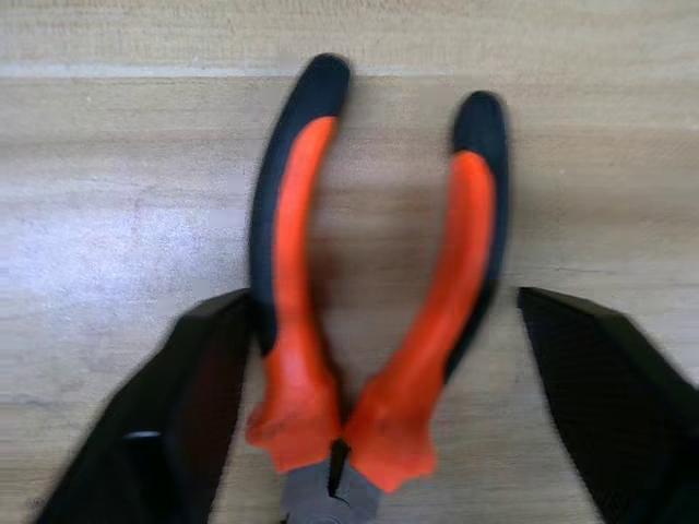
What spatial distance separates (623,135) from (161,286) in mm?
122

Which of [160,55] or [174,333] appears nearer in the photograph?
[174,333]

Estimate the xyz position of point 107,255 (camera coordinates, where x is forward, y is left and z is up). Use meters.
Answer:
(0.102, 0.056, 0.001)

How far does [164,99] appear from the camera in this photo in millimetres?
102

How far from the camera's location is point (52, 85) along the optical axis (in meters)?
0.100

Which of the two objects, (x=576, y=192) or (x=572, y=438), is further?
(x=576, y=192)

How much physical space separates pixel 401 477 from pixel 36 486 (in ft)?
0.286

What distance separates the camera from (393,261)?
10.5cm

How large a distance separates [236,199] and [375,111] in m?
0.040

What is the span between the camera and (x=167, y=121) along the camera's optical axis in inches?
4.01

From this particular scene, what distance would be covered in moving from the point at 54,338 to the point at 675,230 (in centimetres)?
15.9

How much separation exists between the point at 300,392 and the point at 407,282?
3.6 centimetres

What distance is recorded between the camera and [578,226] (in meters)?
0.109

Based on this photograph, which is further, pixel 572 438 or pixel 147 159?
pixel 147 159

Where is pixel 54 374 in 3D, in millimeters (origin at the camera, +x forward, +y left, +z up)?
(103, 70, -27)

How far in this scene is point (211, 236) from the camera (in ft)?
0.338

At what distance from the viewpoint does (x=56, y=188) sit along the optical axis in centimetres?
10.0

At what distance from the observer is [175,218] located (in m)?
0.102

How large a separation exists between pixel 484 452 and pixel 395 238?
58 millimetres

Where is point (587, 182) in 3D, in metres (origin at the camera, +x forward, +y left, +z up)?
(0.109, -0.062, 0.020)

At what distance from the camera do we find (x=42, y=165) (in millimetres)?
100
